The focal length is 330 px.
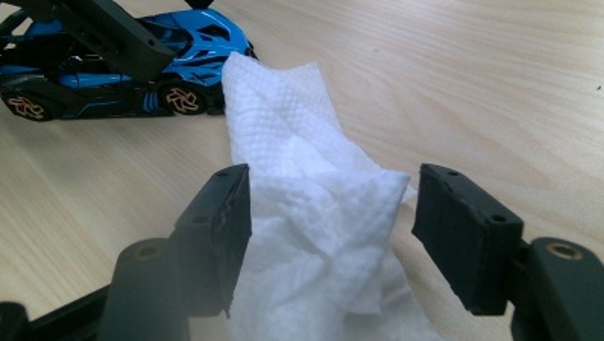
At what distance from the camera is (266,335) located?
102mm

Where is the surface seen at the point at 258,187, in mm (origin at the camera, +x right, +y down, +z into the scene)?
(-14, 6, 111)

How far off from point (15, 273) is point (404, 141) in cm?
17.4

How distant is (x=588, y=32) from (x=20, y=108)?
316 millimetres

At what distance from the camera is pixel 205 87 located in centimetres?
16.5

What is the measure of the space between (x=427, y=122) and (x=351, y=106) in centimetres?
3.8

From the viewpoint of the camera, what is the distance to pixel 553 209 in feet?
0.404

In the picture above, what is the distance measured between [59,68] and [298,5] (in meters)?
0.153

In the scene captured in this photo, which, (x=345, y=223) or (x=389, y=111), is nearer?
(x=345, y=223)

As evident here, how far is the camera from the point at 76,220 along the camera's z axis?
147mm

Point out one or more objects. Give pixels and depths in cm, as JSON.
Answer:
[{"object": "wipe", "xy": [311, 206], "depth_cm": 9.7}, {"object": "car", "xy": [204, 49], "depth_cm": 17.6}]

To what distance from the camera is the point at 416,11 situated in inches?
8.34

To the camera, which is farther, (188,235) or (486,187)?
(486,187)

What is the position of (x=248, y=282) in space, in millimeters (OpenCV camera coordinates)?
(-16, 34, 100)

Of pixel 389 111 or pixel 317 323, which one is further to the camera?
pixel 389 111

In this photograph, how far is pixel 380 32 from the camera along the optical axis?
0.202m

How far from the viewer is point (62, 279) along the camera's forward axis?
0.132 meters

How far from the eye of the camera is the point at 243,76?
0.159 meters
